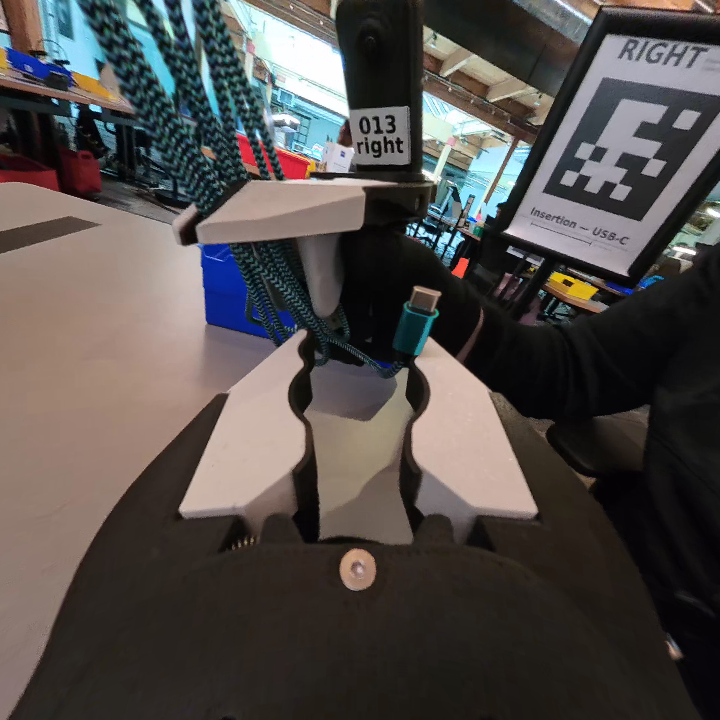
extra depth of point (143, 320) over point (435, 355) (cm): 25.1
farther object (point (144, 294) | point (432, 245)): point (432, 245)
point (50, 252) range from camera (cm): 41.7
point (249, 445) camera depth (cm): 7.5
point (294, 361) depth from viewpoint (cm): 10.7
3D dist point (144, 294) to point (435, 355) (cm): 44.6
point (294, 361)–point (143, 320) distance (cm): 35.0
